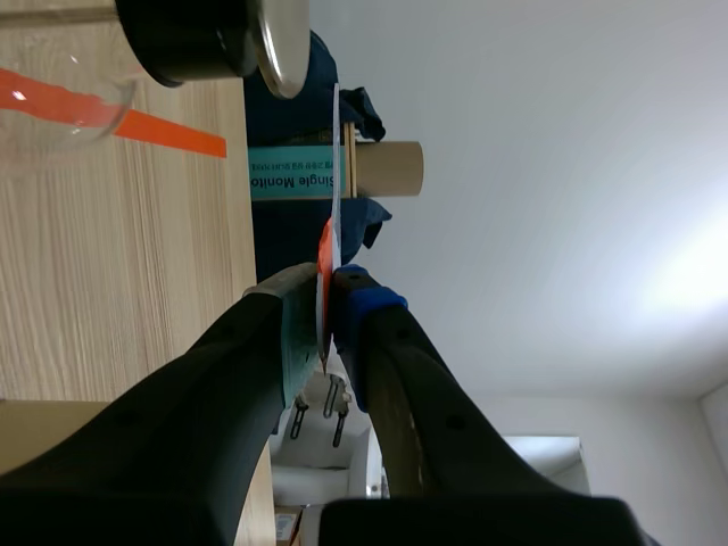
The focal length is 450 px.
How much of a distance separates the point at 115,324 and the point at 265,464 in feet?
1.119

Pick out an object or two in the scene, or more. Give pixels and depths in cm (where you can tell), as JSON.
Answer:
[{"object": "paddle", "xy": [333, 160]}, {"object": "cap", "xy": [278, 40], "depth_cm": 11.6}]

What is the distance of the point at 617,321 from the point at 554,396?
76.7 cm

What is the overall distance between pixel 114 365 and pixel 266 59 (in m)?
0.242

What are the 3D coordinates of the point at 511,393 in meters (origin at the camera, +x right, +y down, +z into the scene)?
(0.733, 0.640, 2.315)

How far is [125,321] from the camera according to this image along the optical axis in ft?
0.955

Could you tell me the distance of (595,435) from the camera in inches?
87.82

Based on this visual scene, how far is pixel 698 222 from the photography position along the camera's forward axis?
1269 millimetres

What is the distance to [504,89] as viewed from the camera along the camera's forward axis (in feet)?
3.329

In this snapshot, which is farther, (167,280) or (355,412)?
(355,412)

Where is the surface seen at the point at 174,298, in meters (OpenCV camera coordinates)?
(-0.156, 0.022, 0.352)

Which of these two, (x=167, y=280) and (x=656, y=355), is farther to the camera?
(x=656, y=355)

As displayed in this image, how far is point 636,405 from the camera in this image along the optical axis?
2264 mm

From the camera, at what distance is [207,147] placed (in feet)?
1.347

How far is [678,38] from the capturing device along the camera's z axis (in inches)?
35.90

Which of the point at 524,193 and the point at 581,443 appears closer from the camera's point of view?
the point at 524,193

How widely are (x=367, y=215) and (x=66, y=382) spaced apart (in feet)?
1.444

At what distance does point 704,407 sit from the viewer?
2174mm
